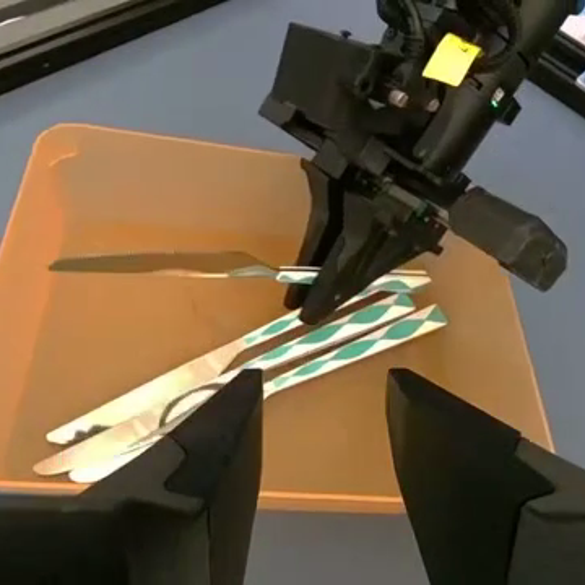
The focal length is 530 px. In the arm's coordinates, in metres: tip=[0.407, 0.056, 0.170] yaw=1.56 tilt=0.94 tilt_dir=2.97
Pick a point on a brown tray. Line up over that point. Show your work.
Brown tray: pixel (127, 192)
Spot straight below the gripper: (219, 531)
Gap right in the picture ~ -0.069 m
Gap up in the picture ~ 0.178 m
Picture right, in the arm's axes = (cos(yaw), sin(yaw)) = (cos(1.56), sin(1.56)) = (0.011, 1.000)
Picture up, in the arm's axes = (-sin(yaw), cos(yaw)) = (-1.000, 0.011)
Move = gap right * picture right + gap up * picture up = -0.069 * (0.011, 1.000) + 0.178 * (-1.000, 0.011) = (-0.179, -0.067) m
Goal = tip + move = (0.407, 0.056) + (-0.179, -0.067) = (0.228, -0.011) m
Distance to move = sqrt((-0.179)**2 + (-0.067)**2) = 0.191 m
Lined up before the move (within 0.02 m)? 0.191 >= 0.02, so no
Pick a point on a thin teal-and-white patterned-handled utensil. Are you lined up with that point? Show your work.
Thin teal-and-white patterned-handled utensil: pixel (416, 325)
Spot straight below the gripper: (219, 531)
Gap right in the picture ~ 0.110 m
Gap up in the picture ~ 0.115 m
Picture right, in the arm's axes = (cos(yaw), sin(yaw)) = (cos(1.56), sin(1.56)) = (0.011, 1.000)
Picture up, in the arm's axes = (-sin(yaw), cos(yaw)) = (-1.000, 0.011)
Move = gap right * picture right + gap up * picture up = 0.110 * (0.011, 1.000) + 0.115 * (-1.000, 0.011) = (-0.114, 0.111) m
Goal = tip + move = (0.407, 0.056) + (-0.114, 0.111) = (0.293, 0.167) m
Distance to move = sqrt((-0.114)**2 + 0.111**2) = 0.159 m
Lined up (within 0.02 m)? 0.159 >= 0.02, so no
